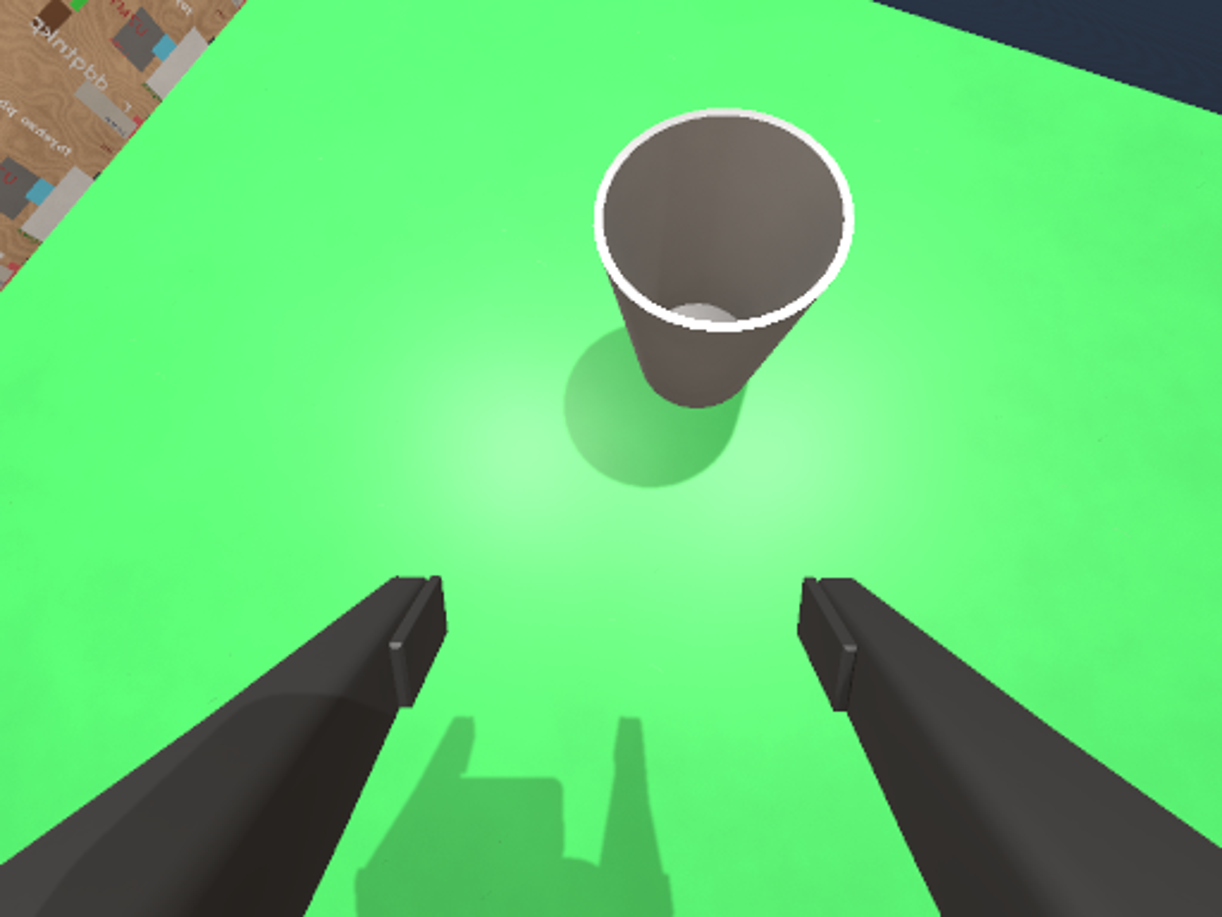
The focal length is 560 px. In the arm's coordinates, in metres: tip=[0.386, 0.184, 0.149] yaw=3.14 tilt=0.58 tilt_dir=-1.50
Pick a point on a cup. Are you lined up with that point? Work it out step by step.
Cup: at (719, 244)
Going straight down, the gripper lands at: (641, 601)
Error right in the picture ~ 0.038 m
Error up in the picture ~ 0.153 m
Picture right, in the arm's axes = (cos(yaw), sin(yaw)) = (cos(3.14), sin(3.14)) = (-1.000, 0.002)
Picture up, in the arm's axes = (-sin(yaw), cos(yaw)) = (-0.002, -1.000)
Move = error right * picture right + error up * picture up = 0.038 * (-1.000, 0.002) + 0.153 * (-0.002, -1.000) = (-0.038, -0.153) m
New position = tip + move = (0.386, 0.184) + (-0.038, -0.153) = (0.348, 0.031) m
Distance to move = sqrt((-0.038)**2 + (-0.153)**2) = 0.158 m
Lined up (within 0.02 m)? 0.158 >= 0.02, so no
